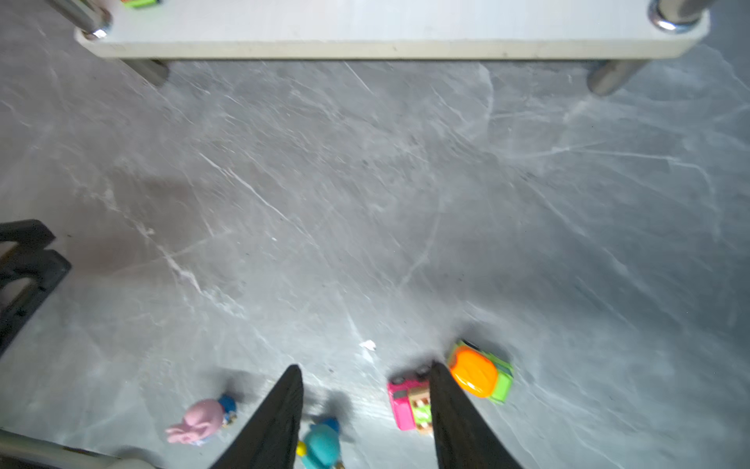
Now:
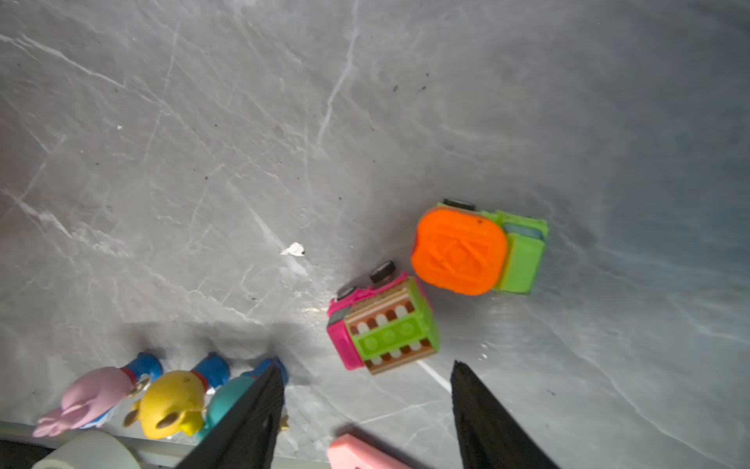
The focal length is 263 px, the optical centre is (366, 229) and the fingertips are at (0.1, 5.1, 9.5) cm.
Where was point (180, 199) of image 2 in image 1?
[300, 293]
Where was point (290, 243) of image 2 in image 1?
[367, 340]
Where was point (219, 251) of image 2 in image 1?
[316, 333]
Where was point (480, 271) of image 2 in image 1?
[484, 386]
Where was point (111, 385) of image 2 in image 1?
[218, 414]
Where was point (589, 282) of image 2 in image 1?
[530, 404]
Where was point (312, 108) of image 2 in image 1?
[400, 270]
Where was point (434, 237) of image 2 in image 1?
[464, 362]
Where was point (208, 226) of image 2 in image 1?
[314, 315]
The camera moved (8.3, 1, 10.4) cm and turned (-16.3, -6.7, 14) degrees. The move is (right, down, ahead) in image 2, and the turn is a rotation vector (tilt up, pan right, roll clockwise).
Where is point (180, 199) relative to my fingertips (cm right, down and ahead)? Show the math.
Same point in image 1: (300, 293)
Lens distortion: small
Corrected for the turn = (300, 293) rotated by (16.3, 6.7, -14) degrees = (341, 227)
Shift in x = 341 - 180 = 161 px
Pixels from centre = 341 - 366 = -25 px
Depth = (focal length * move right - pixels from centre * move ahead) / shift = (263 * 8.3 - (-25) * 10.4) / 161 = (2182.9 - (-260)) / 161 = 2442.9 / 161 = 15.2 cm
Right of the camera = (x - centre x) * depth / focal length = (180 - 366) * 15.2 / 263 = -10.7 cm
Down from the camera = (y - centre y) * depth / focal length = (199 - 229) * 15.2 / 263 = -1.7 cm
From the fingertips = (right, down, depth) - fingertips = (-10.7, -1.7, 15.2) - (0.1, 5.1, 9.5) = (-10.8, -6.8, 5.7) cm
Between the fingers? no
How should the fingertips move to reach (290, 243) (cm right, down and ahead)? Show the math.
Same point in image 1: (367, 340)
Lens distortion: small
Corrected for the turn = (367, 340) rotated by (16.3, 6.7, -14) degrees = (413, 254)
Shift in x = 413 - 290 = 123 px
Pixels from centre = 413 - 366 = 47 px
Depth = (focal length * move right - pixels from centre * move ahead) / shift = (263 * 8.3 - 47 * 10.4) / 123 = (2182.9 - 488.8) / 123 = 1694.1 / 123 = 13.8 cm
Right of the camera = (x - centre x) * depth / focal length = (290 - 366) * 13.8 / 263 = -4.0 cm
Down from the camera = (y - centre y) * depth / focal length = (243 - 229) * 13.8 / 263 = 0.7 cm
From the fingertips = (right, down, depth) - fingertips = (-4.0, 0.7, 13.8) - (0.1, 5.1, 9.5) = (-4.1, -4.4, 4.3) cm
Between the fingers? no
